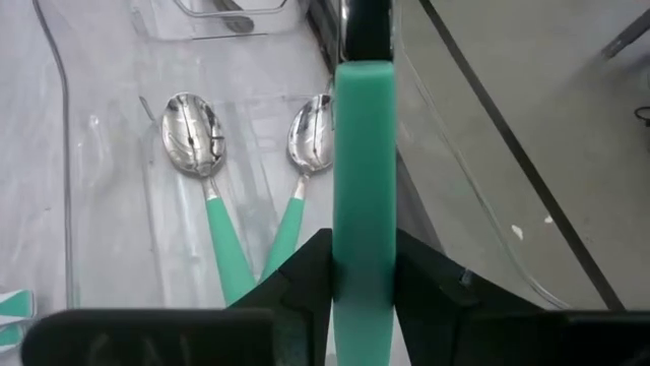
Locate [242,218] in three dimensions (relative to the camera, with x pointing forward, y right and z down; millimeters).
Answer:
(207, -54, 21)

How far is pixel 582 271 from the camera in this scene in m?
1.295

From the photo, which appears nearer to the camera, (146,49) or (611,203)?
(146,49)

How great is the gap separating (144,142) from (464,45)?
193.5cm

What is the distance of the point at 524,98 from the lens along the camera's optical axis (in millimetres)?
1692

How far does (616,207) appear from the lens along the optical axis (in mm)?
1474

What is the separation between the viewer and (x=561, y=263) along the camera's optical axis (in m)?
1.295

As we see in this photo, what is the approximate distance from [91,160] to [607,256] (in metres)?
1.757

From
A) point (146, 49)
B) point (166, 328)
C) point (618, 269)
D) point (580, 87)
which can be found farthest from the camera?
point (580, 87)

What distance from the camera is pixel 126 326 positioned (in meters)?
0.035

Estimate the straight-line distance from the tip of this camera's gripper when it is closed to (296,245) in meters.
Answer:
0.098

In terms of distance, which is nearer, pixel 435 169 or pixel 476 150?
pixel 435 169

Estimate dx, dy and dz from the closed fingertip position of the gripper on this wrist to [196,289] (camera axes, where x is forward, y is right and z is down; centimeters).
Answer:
(7.6, -8.5, 4.1)

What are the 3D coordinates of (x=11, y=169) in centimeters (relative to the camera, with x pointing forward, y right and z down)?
(19.7, -19.1, -0.9)

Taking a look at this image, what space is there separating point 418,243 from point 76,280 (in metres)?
0.187

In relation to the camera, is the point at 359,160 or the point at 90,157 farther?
the point at 90,157

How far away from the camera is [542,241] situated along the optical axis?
132.7 cm

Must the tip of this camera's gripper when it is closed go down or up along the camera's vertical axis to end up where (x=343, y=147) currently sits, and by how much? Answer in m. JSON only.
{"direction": "up", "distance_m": 0.027}

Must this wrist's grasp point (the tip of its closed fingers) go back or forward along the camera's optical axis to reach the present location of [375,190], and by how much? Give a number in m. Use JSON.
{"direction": "back", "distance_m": 0.030}

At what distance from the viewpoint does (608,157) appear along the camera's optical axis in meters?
1.617

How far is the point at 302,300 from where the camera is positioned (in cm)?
6.1

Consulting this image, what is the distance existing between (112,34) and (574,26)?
2717 mm

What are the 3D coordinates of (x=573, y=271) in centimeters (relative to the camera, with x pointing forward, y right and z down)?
(128.8, 97.1, 34.5)

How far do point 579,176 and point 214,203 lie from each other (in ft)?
5.944

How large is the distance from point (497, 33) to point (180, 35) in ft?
6.942

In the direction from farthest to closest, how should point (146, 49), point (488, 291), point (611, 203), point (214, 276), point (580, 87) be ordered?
1. point (580, 87)
2. point (611, 203)
3. point (146, 49)
4. point (214, 276)
5. point (488, 291)

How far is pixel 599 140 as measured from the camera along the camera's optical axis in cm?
165.8
